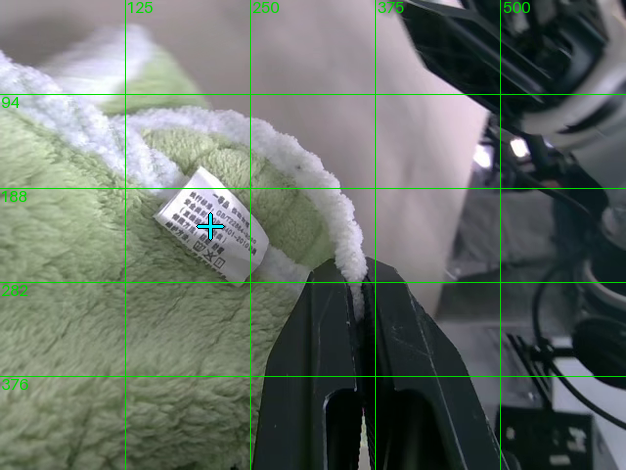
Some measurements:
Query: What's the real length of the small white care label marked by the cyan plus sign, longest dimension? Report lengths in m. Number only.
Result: 0.028
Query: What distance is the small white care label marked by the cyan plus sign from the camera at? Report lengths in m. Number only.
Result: 0.099
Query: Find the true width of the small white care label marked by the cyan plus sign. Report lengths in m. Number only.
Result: 0.018
